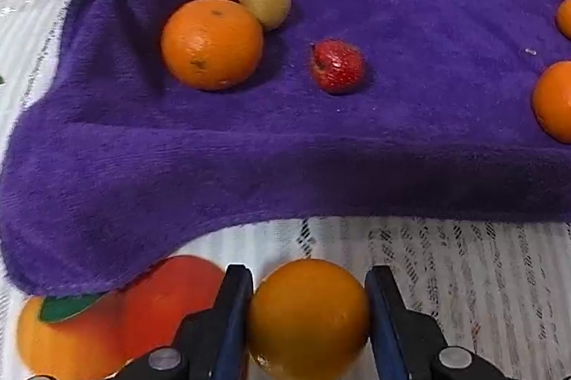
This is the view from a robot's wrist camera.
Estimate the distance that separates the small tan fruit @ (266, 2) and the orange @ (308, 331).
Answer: 144mm
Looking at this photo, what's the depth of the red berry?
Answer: 170mm
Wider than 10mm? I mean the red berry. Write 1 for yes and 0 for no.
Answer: 1
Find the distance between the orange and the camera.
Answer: 98mm
